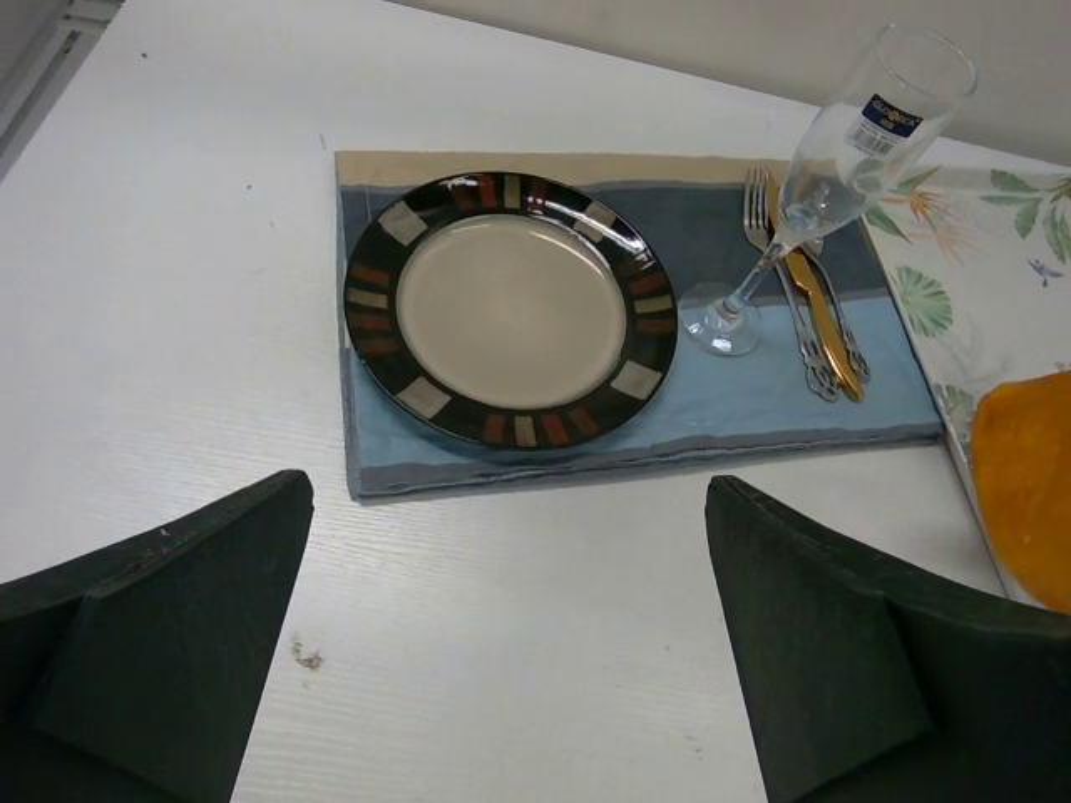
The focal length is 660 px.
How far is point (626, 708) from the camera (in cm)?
35.3
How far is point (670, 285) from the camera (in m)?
0.456
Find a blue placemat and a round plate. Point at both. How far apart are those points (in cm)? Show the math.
Blue placemat: pixel (748, 405), depth ≈ 44.6 cm
Round plate: pixel (511, 310), depth ≈ 44.3 cm
Gap across the image ≈ 17.4 cm
Depth gap = 44.6 − 44.3 = 0.3 cm
Straight-line distance = √(gap across the image² + depth gap²) = √(17.4² + 0.3²) = 17.4 cm
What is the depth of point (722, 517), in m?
0.137
